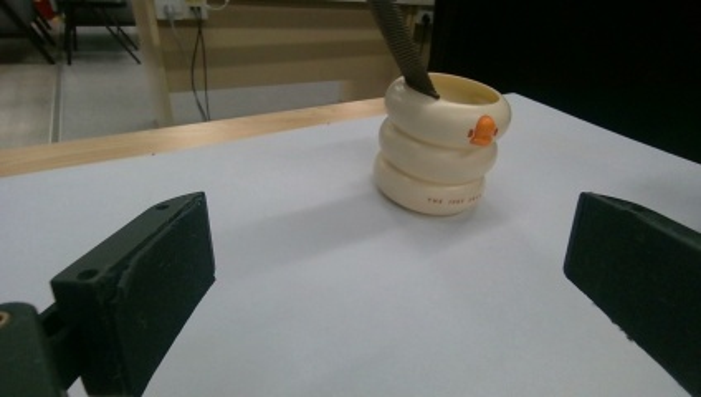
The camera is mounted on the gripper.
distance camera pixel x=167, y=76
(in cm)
138.2 cm
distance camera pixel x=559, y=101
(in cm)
123.8 cm
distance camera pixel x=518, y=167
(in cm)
40.8 cm
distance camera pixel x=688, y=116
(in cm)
96.8 cm
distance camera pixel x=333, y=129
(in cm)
43.7 cm
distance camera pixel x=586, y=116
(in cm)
118.0 cm
